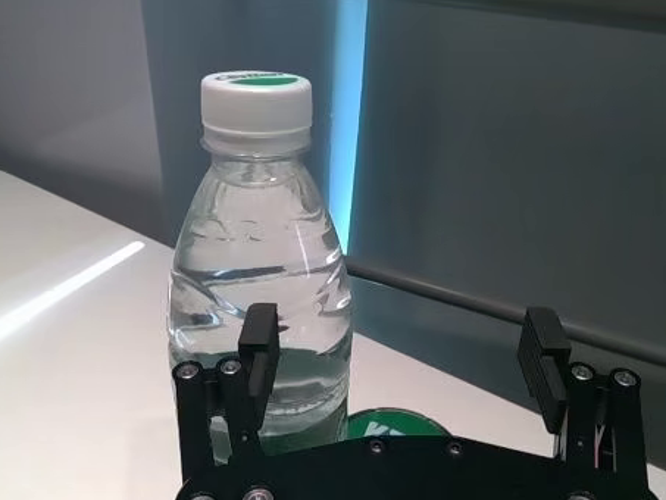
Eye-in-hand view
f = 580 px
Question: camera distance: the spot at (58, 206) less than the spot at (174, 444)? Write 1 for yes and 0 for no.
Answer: 0

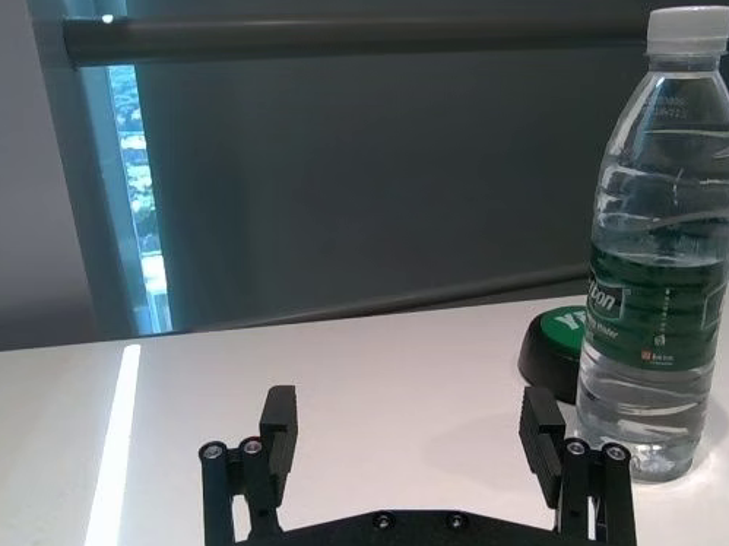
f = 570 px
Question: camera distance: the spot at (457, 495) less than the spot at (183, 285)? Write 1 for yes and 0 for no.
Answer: 1

